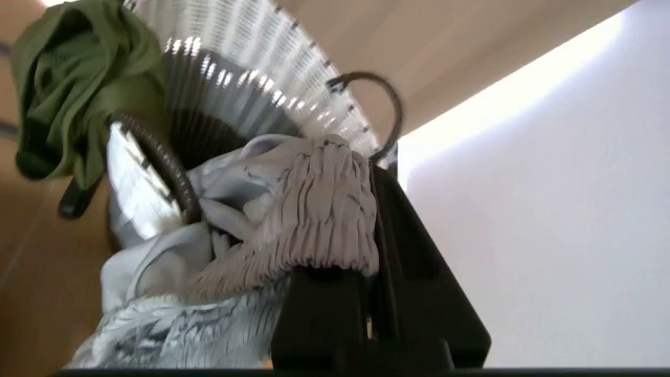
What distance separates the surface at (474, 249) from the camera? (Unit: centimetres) 79.6
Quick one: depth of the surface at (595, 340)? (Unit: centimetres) 56.8
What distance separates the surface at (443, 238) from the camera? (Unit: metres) 0.875
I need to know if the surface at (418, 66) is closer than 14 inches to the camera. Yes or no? No.
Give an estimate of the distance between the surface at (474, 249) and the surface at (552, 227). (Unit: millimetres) 175
